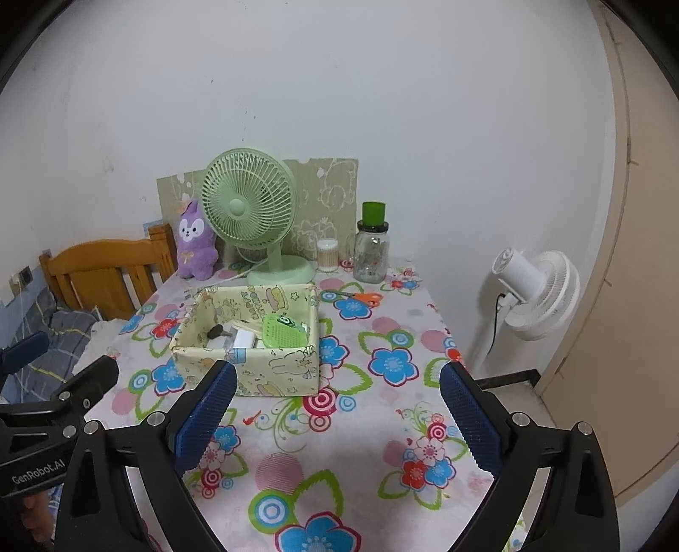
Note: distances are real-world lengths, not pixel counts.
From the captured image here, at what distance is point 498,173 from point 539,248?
33.8 centimetres

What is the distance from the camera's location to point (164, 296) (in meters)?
0.574

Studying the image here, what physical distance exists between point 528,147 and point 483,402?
0.867 m

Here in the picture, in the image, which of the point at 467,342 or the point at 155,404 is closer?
the point at 155,404

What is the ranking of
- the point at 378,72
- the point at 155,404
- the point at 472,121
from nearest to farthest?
1. the point at 155,404
2. the point at 378,72
3. the point at 472,121

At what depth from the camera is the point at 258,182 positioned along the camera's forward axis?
1.396ft

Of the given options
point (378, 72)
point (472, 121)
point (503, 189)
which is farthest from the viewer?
point (503, 189)

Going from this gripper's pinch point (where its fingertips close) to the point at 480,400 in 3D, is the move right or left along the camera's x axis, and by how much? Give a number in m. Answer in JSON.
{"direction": "right", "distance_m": 0.050}

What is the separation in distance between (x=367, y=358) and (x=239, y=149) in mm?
435

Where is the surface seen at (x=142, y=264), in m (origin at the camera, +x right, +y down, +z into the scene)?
(-0.650, -0.089, 0.694)

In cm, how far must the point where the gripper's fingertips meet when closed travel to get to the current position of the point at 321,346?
31.6

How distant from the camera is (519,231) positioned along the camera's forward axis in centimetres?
70.0

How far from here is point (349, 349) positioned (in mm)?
432

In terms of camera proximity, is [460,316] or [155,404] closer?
[155,404]

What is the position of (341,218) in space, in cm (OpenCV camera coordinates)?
(1.1, -19.6, 69.2)

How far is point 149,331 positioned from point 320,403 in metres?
0.407

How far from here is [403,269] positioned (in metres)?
0.686

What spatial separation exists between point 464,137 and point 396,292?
18.69 inches

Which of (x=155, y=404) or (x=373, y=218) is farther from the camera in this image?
(x=373, y=218)

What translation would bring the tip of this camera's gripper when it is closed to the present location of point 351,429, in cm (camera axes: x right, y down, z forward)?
(1.6, 14.0, 17.3)

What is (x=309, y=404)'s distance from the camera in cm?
33.8

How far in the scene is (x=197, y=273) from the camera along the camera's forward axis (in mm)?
636

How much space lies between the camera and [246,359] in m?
0.292

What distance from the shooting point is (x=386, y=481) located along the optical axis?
23.7 cm

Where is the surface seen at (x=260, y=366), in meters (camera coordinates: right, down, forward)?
(-0.094, 0.092, 0.300)

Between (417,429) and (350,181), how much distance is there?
0.583 meters

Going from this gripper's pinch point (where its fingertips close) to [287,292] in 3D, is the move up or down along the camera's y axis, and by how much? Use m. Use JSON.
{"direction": "up", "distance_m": 0.035}
